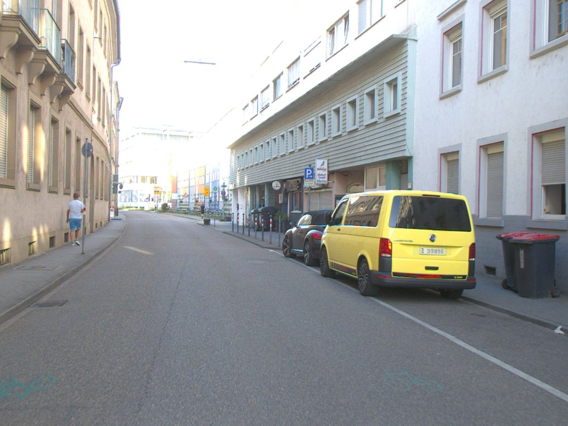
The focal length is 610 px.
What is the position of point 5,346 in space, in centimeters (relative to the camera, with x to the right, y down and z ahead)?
(-306, 140, 659)

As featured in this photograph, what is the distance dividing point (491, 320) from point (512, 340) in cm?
138

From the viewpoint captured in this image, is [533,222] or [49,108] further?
[49,108]

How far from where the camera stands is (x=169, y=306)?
9.37 metres

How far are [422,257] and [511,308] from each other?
5.25ft

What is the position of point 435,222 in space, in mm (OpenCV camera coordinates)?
(2648, 163, 10746)

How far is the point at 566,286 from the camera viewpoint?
36.6 ft

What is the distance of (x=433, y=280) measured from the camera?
1048 centimetres

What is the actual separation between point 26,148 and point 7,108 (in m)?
1.38

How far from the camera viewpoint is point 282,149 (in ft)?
113

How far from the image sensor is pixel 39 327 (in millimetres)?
7727

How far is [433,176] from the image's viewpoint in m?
17.1

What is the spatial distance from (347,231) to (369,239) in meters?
1.46

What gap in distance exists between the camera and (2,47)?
12446 millimetres

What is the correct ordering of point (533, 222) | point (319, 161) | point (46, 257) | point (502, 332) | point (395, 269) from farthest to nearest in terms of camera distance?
point (319, 161), point (46, 257), point (533, 222), point (395, 269), point (502, 332)

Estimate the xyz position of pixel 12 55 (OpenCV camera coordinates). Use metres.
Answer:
(-6.11, -3.38, 13.44)

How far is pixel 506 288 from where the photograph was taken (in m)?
12.0

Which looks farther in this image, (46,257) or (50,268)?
(46,257)

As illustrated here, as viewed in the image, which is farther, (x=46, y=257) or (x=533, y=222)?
(x=46, y=257)

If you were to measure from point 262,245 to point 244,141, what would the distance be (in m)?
23.5

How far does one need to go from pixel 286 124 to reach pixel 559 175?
22.9 meters

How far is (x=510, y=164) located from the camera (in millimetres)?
13080

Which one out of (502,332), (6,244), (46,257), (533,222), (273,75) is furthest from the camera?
(273,75)
